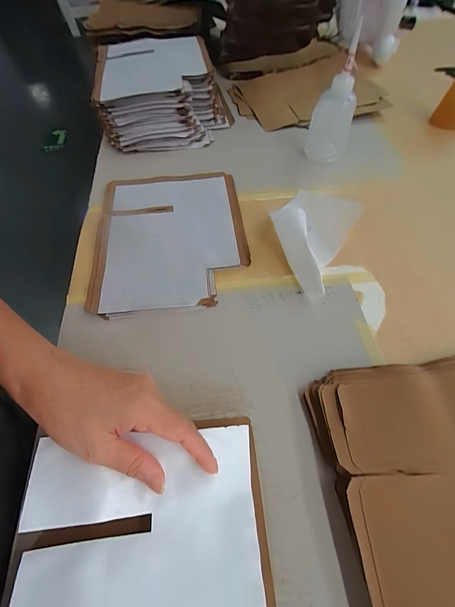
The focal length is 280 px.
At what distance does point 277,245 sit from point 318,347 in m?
0.15

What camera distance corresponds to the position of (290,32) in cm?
57.3

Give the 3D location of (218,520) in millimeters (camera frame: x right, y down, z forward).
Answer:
(-8, 183, 233)

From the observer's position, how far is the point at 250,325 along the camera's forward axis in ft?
1.09

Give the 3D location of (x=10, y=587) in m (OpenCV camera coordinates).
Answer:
(-0.152, 0.199, 0.192)

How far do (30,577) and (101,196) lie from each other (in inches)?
17.90

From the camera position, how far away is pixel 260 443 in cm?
26.8

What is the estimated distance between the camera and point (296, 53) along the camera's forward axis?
1.983 feet

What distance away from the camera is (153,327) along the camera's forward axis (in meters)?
0.33

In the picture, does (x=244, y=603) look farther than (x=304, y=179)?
No

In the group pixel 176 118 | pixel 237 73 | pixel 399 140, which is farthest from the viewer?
pixel 237 73

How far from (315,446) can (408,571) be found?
0.10m

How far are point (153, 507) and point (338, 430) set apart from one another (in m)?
0.17

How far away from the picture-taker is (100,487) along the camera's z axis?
218mm

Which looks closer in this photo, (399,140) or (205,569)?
(205,569)

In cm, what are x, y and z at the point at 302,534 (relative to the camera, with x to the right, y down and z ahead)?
(6.4, 19.6, 23.4)

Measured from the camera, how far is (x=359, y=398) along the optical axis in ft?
0.88

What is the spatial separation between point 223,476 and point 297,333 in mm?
168

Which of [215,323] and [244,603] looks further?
[215,323]

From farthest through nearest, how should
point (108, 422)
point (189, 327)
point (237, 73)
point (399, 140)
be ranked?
1. point (237, 73)
2. point (399, 140)
3. point (189, 327)
4. point (108, 422)

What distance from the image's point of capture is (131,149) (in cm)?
49.6

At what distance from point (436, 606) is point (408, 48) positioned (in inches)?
40.22

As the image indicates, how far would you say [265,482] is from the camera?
0.829ft
